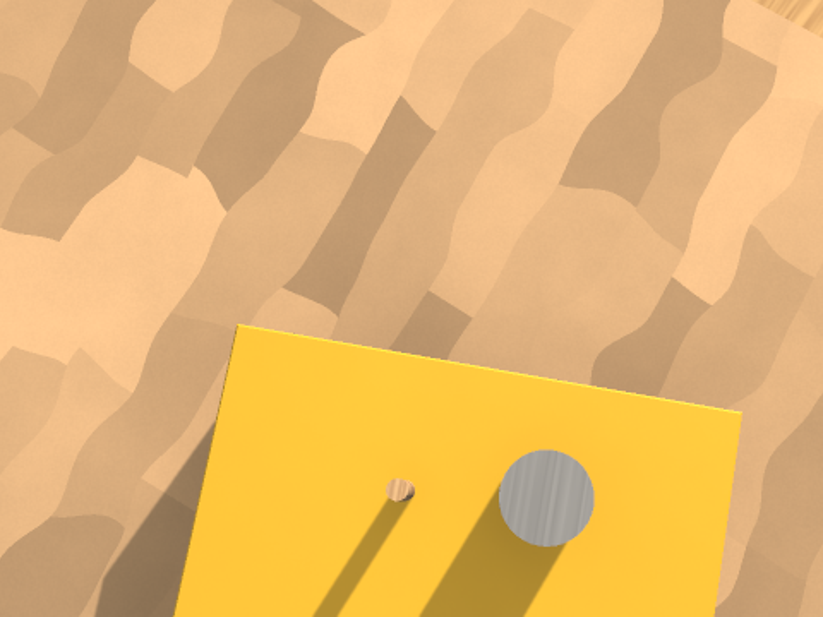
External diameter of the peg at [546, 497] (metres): 0.02
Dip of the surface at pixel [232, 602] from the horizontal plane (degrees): 0
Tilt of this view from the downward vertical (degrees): 11
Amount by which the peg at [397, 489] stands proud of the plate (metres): 0.02
